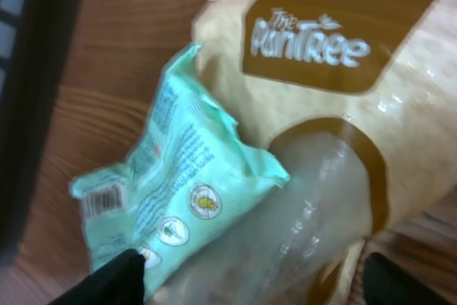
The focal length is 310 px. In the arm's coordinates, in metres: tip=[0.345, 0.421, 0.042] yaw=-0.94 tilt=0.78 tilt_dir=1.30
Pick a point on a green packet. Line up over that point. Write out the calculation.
Green packet: pixel (163, 201)
Where the gripper would land: (263, 266)
Error right in the image ≈ -0.050 m
Error up in the image ≈ 0.020 m
Image right, in the arm's axes = (cos(yaw), sin(yaw)) = (cos(-0.94), sin(-0.94)) = (0.590, -0.808)
Image up, in the arm's axes = (-sin(yaw), cos(yaw)) = (0.808, 0.590)
Move = error right * image right + error up * image up = -0.050 * (0.590, -0.808) + 0.020 * (0.808, 0.590) = (-0.013, 0.052) m
New position = tip + move = (0.345, 0.421) + (-0.013, 0.052) = (0.332, 0.473) m
Distance to move = sqrt((-0.013)^2 + 0.052^2) = 0.054 m
Lined up before the move (within 0.02 m)? 0.054 >= 0.02, so no
